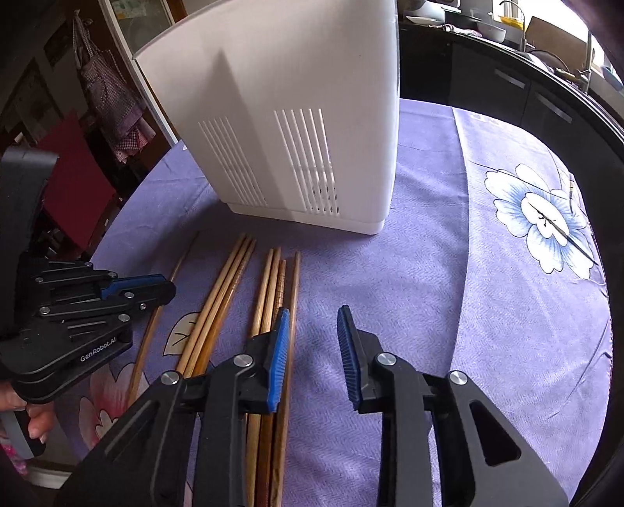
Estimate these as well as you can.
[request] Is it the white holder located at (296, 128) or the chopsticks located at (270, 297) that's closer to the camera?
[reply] Closer: the white holder
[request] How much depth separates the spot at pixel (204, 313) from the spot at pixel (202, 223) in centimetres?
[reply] I'd say 5.4cm.
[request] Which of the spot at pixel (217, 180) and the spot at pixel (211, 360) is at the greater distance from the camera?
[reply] The spot at pixel (217, 180), I'd say.
